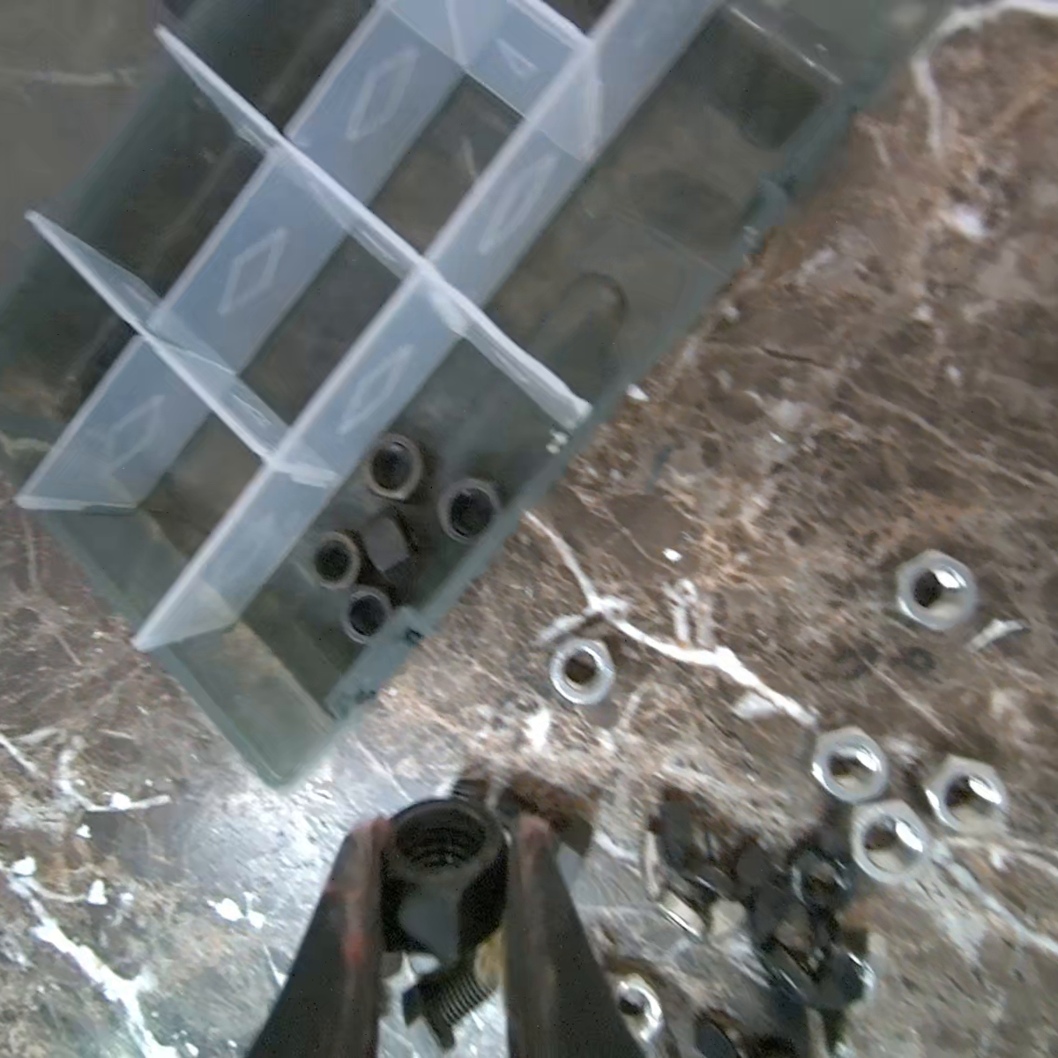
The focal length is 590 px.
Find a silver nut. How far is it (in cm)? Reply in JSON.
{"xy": [932, 582], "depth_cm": 19.4}
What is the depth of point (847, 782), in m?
0.199
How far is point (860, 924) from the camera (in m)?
0.198
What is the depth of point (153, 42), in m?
0.265
